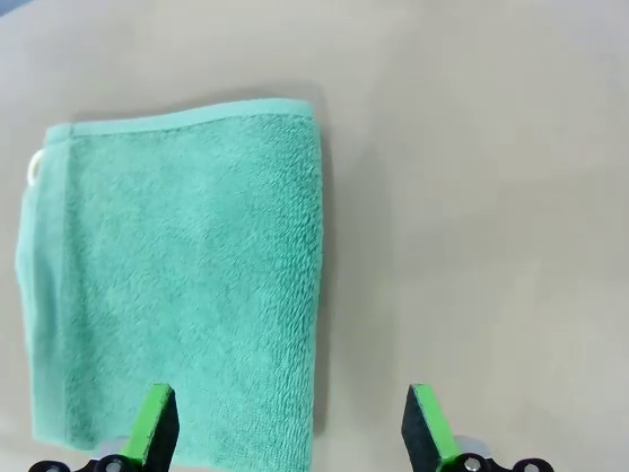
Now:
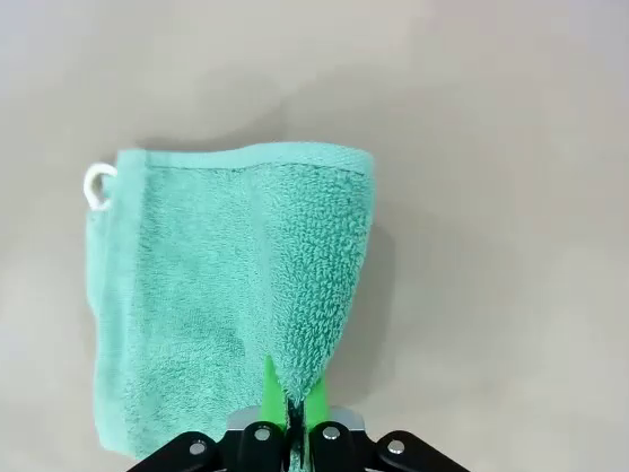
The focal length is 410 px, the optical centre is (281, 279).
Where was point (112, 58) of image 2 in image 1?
[437, 13]
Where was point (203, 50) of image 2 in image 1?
[538, 28]
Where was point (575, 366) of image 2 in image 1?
out of view
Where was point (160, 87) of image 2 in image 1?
[502, 55]
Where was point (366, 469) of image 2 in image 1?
on the gripper
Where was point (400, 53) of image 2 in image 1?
out of view
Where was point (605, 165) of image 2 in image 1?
out of view
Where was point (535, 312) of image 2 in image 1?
out of view
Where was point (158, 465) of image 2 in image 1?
on the gripper
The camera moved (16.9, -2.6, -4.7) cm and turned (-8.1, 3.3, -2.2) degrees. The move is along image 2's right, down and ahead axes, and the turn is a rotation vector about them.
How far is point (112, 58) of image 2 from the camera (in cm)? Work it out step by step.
Same point in image 1: (437, 13)
Lens distortion: too large to triangulate
Depth by eye ≈ 19.4 cm
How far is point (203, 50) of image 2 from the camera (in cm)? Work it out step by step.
Same point in image 1: (538, 28)
Lens distortion: too large to triangulate
Depth by eye ≈ 18.7 cm
